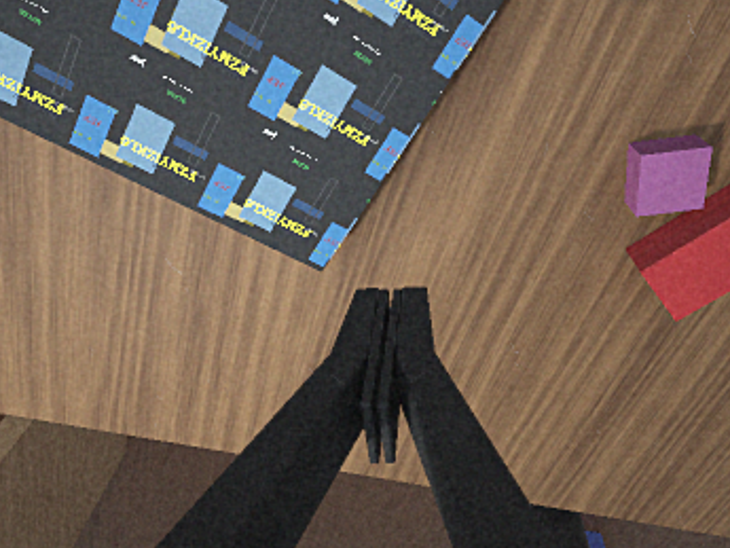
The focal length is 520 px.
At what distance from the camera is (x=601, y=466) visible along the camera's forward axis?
0.356 meters

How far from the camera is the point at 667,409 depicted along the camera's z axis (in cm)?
32.0

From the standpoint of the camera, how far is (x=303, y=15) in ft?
0.606

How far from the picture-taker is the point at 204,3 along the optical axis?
0.186 metres

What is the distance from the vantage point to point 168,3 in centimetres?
18.8

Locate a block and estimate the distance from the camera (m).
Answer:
(667,174), 0.213 m

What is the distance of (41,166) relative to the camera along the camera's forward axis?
0.258 metres
